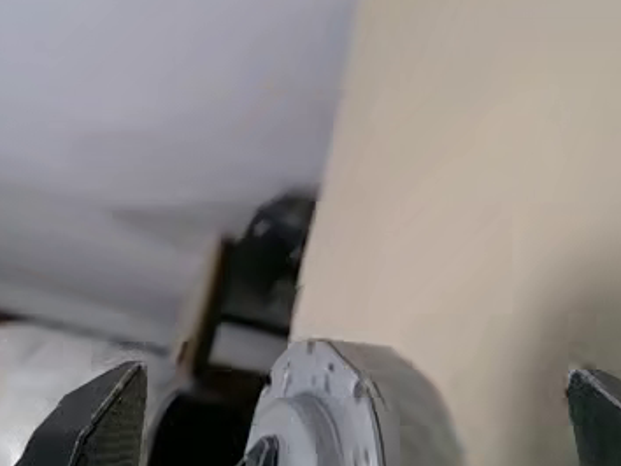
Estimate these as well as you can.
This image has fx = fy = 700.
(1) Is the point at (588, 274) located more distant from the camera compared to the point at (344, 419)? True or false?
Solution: true
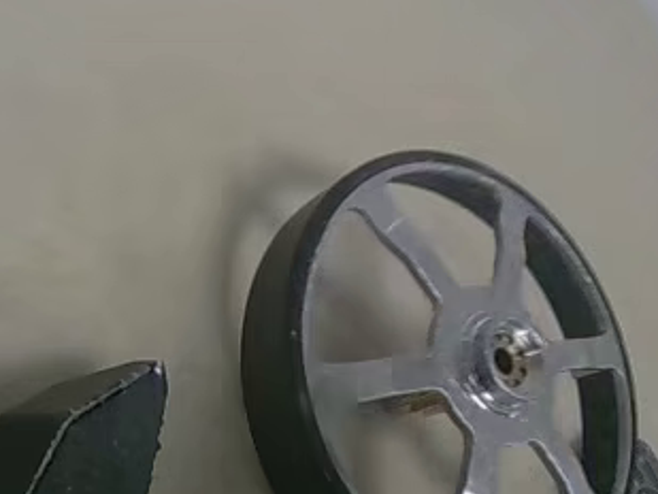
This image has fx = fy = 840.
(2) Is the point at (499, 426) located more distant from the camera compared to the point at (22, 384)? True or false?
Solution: true
